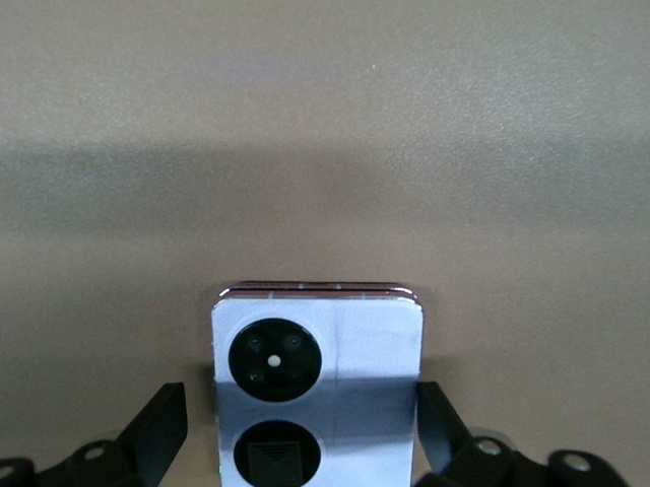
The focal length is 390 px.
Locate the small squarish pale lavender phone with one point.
(314, 397)
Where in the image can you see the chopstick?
no chopstick visible
